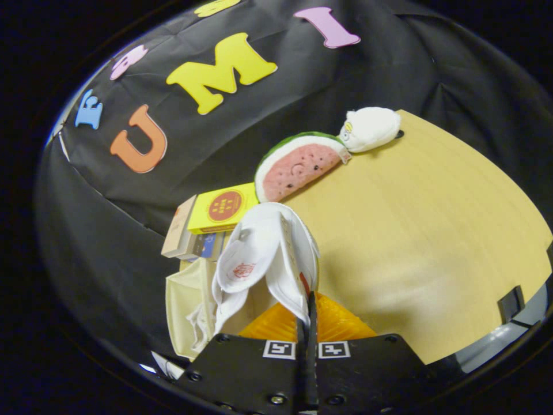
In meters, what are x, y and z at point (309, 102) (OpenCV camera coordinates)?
(0.104, -0.464, 0.600)

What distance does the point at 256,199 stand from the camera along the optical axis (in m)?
0.586

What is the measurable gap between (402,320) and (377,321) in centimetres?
4.6

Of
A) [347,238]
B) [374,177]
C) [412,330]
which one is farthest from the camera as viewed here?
[374,177]

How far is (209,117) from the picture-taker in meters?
0.613

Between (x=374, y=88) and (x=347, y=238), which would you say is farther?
(x=374, y=88)

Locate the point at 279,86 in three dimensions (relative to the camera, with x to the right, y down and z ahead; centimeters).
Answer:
(-1.8, -51.3, 54.6)

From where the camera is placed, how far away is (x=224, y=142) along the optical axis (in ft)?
2.282

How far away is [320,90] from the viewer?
56.2cm

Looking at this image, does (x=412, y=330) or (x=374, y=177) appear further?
(x=374, y=177)

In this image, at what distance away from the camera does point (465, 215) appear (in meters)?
0.220

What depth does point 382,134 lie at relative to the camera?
389mm

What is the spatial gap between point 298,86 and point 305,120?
167mm

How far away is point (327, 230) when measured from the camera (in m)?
0.422

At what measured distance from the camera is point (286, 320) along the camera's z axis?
98 mm

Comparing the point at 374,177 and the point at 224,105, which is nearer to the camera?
the point at 374,177

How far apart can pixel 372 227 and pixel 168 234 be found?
76.4cm

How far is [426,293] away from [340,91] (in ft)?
2.582

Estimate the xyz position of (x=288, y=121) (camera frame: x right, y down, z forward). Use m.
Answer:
(0.033, -0.383, 0.655)

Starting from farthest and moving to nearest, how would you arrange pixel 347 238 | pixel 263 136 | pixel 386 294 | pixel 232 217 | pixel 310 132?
1. pixel 263 136
2. pixel 232 217
3. pixel 310 132
4. pixel 347 238
5. pixel 386 294

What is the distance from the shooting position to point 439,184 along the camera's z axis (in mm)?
297

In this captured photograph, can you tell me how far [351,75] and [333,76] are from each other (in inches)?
3.20

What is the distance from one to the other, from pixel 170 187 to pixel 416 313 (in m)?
1.016
